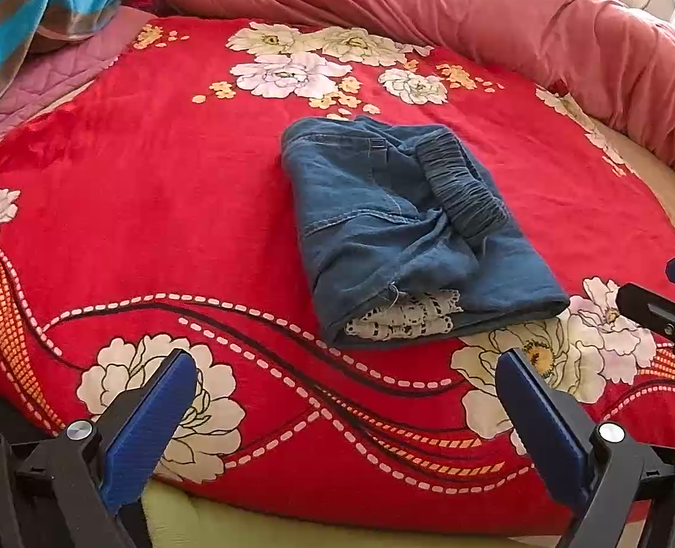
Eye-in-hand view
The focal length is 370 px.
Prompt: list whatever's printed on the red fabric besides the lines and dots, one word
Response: Flowers

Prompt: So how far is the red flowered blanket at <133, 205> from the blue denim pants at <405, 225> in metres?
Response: 0.210

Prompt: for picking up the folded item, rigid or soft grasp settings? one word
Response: Soft

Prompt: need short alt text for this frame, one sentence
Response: A folded blue denim garment lies on a red floral cloth in front of open gripper fingers.

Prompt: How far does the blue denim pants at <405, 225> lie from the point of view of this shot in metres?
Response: 0.208

